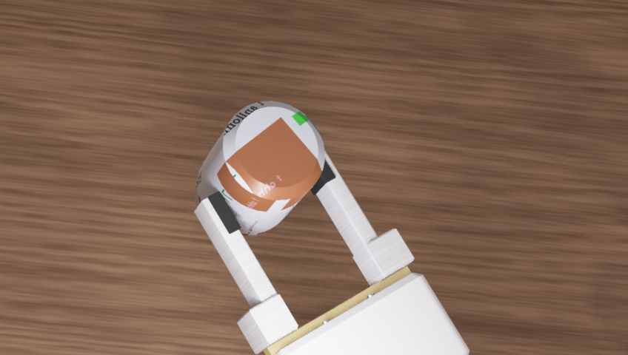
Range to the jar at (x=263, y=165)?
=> about 76.9 centimetres
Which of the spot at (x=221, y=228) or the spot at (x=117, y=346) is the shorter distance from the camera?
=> the spot at (x=221, y=228)
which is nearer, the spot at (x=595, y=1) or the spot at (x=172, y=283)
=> the spot at (x=172, y=283)
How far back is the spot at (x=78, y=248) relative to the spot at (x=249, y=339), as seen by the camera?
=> about 21.3 centimetres
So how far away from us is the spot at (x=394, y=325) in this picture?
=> about 79.3 centimetres
